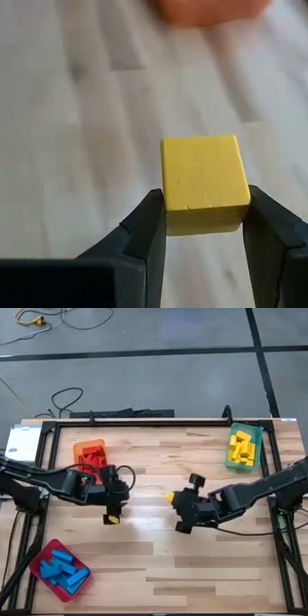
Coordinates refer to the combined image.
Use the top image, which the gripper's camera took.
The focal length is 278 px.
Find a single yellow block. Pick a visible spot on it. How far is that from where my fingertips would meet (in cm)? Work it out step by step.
Where the fingertips would meet: at (194, 202), depth ≈ 10.9 cm
Single yellow block: at (203, 174), depth ≈ 9.8 cm
Forward = object depth - fingertip depth = 9.8 - 10.9 = -1.1 cm
Right of the fingertips ≈ 0.2 cm
Down from the fingertips ≈ -1.2 cm
Distance = sqrt(forward^2 + right^2 + down^2) = sqrt((-1.1)^2 + 0.2^2 + (-1.2)^2) = 1.6 cm
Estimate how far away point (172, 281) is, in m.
0.237
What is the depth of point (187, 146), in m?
0.104
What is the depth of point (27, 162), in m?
0.242
